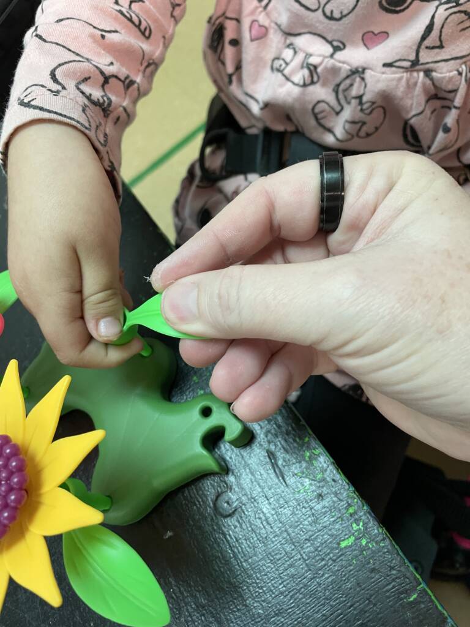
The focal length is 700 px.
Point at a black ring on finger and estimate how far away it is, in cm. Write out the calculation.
Location: (331, 190)
Opposite edges: (330, 232), (332, 152)
Apparent size = √((332 − 330)² + (232 − 152)²) = 80 px
Actual size ≈ 2.3 cm
Depth = focal length × actual size / apparent size = 700 × 2.3 / 80 = 20.1 cm
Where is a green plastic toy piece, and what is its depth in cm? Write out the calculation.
Location: (141, 427)
Opposite edges: (37, 358), (226, 471)
Apparent size = √((226 − 37)² + (471 − 358)²) = 220 px
Actual size ≈ 6.6 cm
Depth = focal length × actual size / apparent size = 700 × 6.6 / 220 = 21.0 cm
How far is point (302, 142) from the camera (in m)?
0.26
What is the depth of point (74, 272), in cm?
20.6
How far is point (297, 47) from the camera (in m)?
0.24
